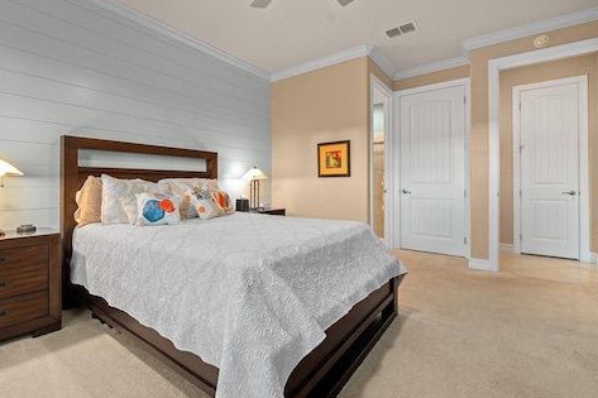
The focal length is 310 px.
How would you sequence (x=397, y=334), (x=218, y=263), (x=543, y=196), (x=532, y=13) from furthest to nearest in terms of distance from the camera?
(x=543, y=196), (x=532, y=13), (x=397, y=334), (x=218, y=263)

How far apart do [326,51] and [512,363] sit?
12.2 feet

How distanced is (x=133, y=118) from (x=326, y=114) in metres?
2.50

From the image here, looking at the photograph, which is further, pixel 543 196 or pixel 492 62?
pixel 543 196

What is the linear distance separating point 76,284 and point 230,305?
79.0 inches

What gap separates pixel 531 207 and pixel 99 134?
5.62 m

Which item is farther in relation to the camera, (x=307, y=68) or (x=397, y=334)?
(x=307, y=68)

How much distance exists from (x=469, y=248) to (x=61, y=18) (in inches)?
195

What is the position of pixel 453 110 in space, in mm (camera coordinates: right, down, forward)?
(2211, -1301, 4557)

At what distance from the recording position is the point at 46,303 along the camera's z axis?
82.4 inches

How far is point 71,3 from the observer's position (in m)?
2.51

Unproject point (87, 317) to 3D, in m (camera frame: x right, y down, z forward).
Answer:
(-1.69, 0.94, 2.38)

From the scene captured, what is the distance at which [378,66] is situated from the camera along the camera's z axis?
4.39 metres

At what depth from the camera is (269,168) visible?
4904 millimetres

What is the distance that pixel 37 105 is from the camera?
2.34 meters

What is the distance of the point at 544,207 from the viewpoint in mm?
4595

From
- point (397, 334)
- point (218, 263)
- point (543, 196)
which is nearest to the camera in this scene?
point (218, 263)

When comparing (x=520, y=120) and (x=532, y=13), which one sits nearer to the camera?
(x=532, y=13)

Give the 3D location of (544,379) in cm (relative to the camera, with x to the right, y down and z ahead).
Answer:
(129, 95, 178)

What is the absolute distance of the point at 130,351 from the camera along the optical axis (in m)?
1.92

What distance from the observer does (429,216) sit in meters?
4.83

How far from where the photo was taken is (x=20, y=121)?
2.25 metres

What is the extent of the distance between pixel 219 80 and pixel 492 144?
3.49m
